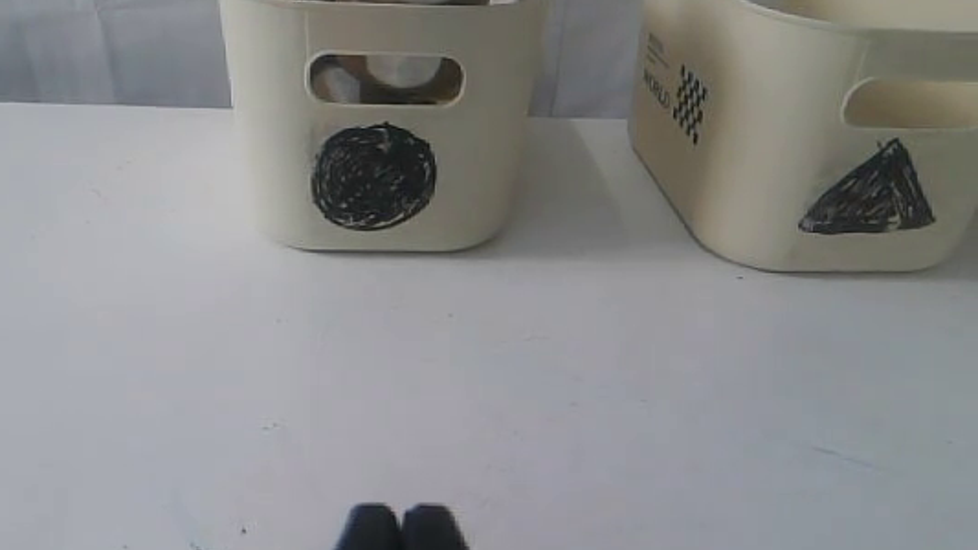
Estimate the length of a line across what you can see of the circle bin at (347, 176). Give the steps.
Actual size ≈ 15.5 cm
Edges: (232, 90), (531, 90)
Size in pixels = 531 − 232 = 299 px
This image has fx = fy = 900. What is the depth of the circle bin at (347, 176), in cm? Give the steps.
Distance from the camera = focal length × actual size ÷ size in pixels = 900 × 15.5 ÷ 299 = 46.7 cm
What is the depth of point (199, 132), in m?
0.652
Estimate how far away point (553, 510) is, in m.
0.355
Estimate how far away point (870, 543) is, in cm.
34.9
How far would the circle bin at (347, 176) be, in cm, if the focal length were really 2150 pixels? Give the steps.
Distance from the camera = focal length × actual size ÷ size in pixels = 2150 × 15.5 ÷ 299 = 111.5 cm
